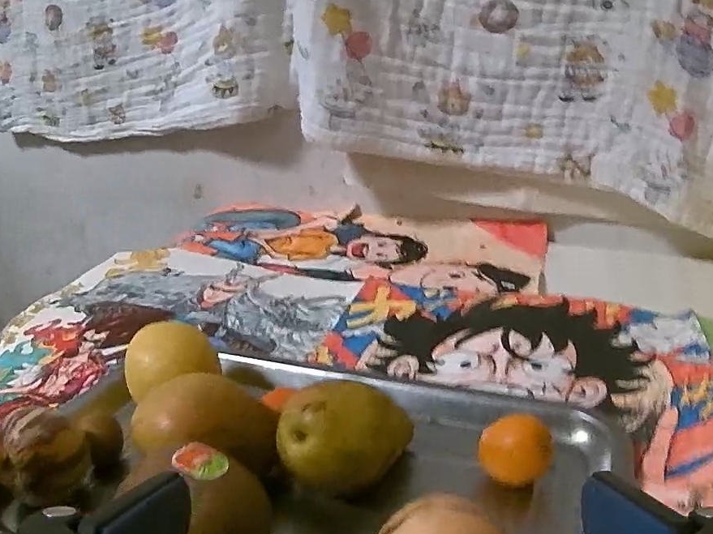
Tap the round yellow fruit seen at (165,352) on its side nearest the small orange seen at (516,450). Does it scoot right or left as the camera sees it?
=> Left
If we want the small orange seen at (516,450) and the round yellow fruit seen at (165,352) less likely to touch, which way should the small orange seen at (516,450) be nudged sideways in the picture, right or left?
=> Right
